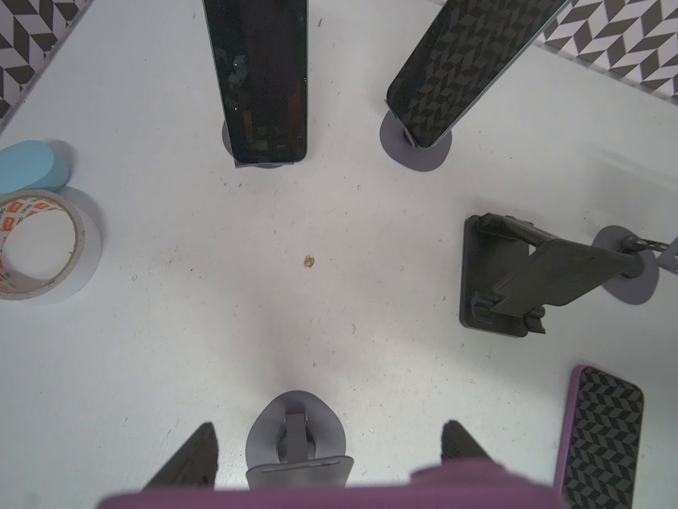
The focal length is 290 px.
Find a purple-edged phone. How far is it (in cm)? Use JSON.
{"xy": [604, 410], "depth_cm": 29.2}
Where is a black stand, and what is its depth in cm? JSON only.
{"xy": [511, 282], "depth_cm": 24.7}
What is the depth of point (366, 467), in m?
0.261
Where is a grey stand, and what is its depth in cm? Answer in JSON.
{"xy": [297, 434], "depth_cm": 23.9}
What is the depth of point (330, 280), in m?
0.294
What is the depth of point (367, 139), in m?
0.334
